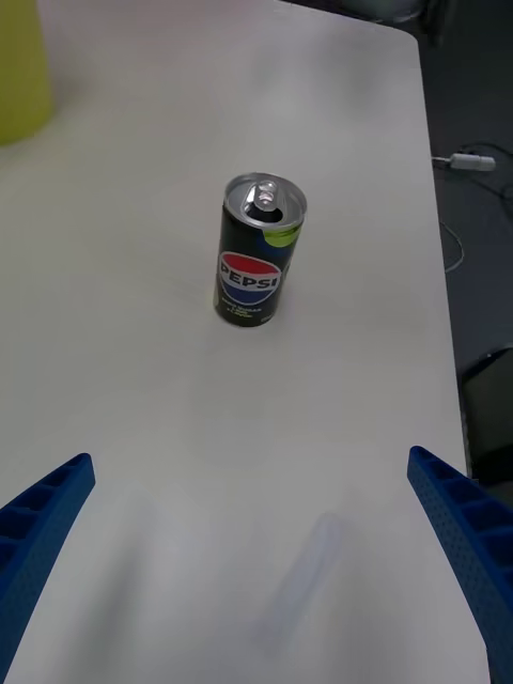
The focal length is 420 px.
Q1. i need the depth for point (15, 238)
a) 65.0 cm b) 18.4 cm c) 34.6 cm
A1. c

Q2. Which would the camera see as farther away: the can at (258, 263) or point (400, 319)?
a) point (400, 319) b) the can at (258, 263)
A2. a

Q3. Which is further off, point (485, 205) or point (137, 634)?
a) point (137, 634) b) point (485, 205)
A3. b

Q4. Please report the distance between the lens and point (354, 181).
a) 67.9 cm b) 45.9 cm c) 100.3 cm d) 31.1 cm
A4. b

